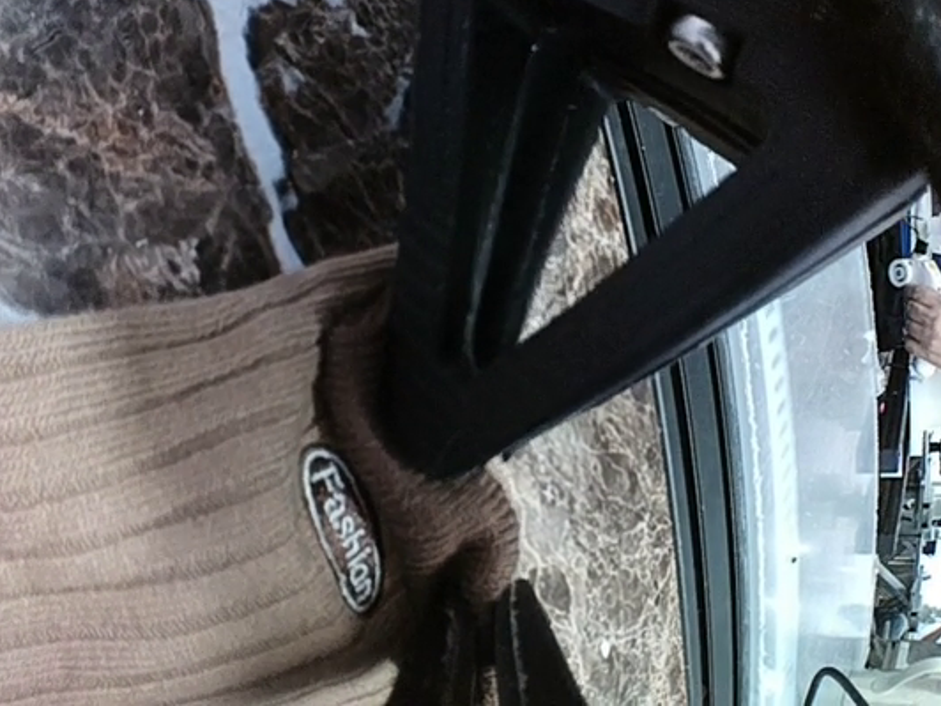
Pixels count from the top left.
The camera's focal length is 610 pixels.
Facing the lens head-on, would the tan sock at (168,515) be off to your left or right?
Right.
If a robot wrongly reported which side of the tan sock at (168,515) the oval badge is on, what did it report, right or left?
Left.
